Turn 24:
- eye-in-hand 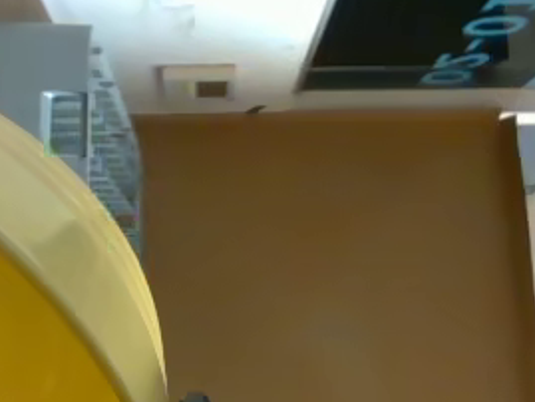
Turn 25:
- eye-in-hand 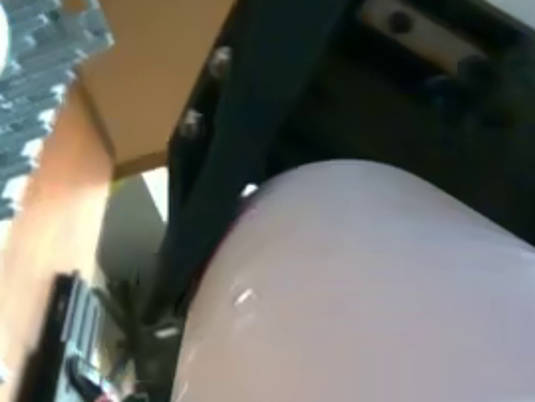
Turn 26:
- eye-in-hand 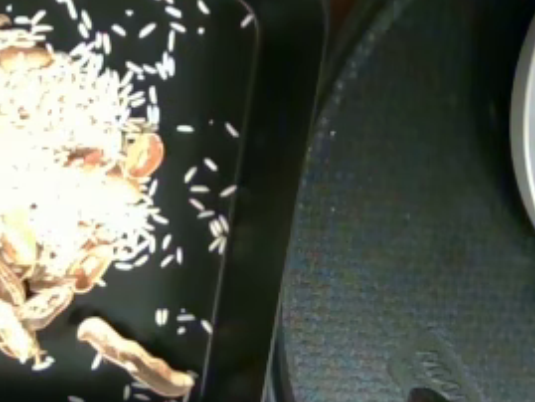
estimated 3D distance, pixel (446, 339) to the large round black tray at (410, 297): 26 mm
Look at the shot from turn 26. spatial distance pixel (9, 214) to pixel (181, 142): 67 mm
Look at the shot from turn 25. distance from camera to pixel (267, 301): 87 mm
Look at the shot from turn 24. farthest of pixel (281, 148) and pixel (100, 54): Pixel (281, 148)
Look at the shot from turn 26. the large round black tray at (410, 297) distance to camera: 275 mm
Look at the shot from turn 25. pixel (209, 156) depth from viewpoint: 119 mm
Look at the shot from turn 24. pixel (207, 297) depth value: 1115 mm
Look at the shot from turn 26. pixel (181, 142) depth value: 236 mm
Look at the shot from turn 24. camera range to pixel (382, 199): 1173 mm
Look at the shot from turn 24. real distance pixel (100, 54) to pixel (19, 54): 135 mm
